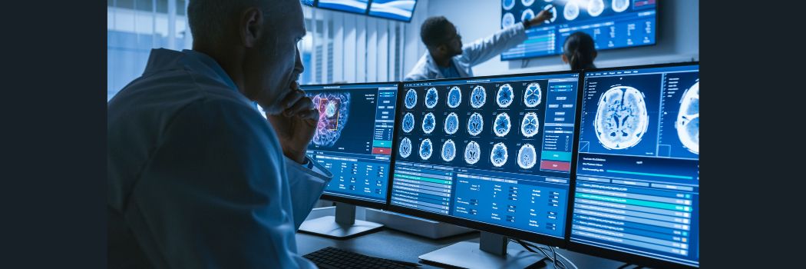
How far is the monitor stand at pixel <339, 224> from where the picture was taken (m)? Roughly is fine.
around 2.3 metres
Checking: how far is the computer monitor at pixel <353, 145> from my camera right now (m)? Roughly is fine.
around 2.2 metres
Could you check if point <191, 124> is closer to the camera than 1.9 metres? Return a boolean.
true
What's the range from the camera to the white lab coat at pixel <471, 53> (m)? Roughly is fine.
around 4.2 metres
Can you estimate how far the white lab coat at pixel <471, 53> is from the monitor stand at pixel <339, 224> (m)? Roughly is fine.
around 2.2 metres
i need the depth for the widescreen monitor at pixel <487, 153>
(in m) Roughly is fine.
around 1.8 metres
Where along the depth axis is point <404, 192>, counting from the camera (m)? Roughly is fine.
around 2.0 metres
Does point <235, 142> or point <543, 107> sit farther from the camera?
point <543, 107>
